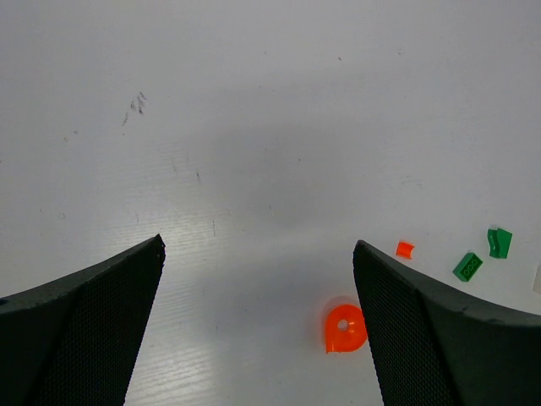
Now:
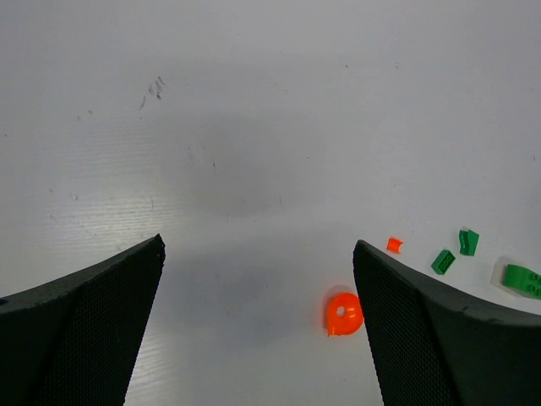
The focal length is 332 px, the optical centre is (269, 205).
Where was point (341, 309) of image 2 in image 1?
[343, 322]
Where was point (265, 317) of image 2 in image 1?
[258, 332]
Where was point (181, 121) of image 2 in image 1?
[164, 133]
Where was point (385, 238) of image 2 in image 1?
[394, 243]
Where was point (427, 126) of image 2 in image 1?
[439, 115]
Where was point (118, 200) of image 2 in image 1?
[104, 216]
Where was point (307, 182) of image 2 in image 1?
[299, 186]
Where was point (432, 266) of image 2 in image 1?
[454, 271]
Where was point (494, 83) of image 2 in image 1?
[524, 57]
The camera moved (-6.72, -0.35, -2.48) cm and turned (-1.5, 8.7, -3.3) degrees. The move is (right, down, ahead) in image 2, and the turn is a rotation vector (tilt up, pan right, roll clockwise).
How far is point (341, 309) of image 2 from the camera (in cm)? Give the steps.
Match in image 1: (343, 322)
Lens distortion: small
Corrected for the turn = (343, 322) rotated by (1.5, -8.7, 3.3) degrees = (285, 313)
Parallax in x = 285 − 341 = -56 px
Pixels from centre = 285 − 269 = 16 px
Depth = (focal length × move right − pixels from centre × move ahead) / parallax = (332 × (-6.72) − 16 × (-2.48)) / (-56) = (-2231.04 − (-39.68)) / (-56) = -2191.36 / (-56) = 39.1 cm
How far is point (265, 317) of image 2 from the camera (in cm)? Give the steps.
Match in image 1: (258, 332)
Lens distortion: small
Corrected for the turn = (258, 332) rotated by (1.5, -8.7, 3.3) degrees = (200, 322)
Parallax in x = 200 − 265 = -65 px
Pixels from centre = 200 − 269 = -69 px
Depth = (focal length × move right − pixels from centre × move ahead) / parallax = (332 × (-6.72) − (-69) × (-2.48)) / (-65) = (-2231.04 − 171.12) / (-65) = -2402.16 / (-65) = 37.0 cm
